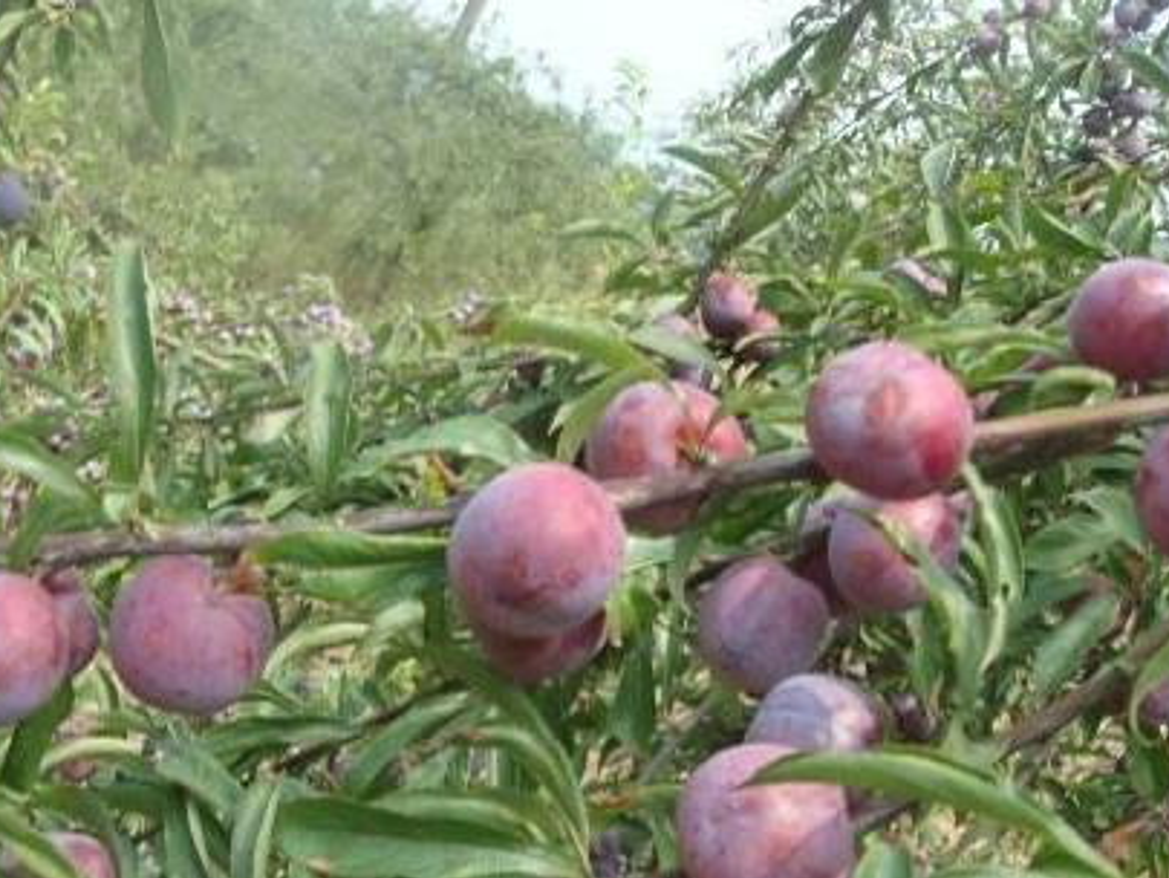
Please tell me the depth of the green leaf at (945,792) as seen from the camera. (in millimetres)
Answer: 687 mm
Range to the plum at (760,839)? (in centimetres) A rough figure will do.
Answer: 73 cm
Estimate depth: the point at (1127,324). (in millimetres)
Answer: 806 mm
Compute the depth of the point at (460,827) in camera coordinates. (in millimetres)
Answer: 791 mm
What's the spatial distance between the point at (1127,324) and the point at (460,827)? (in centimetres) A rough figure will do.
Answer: 24 cm
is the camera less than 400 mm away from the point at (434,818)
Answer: nope
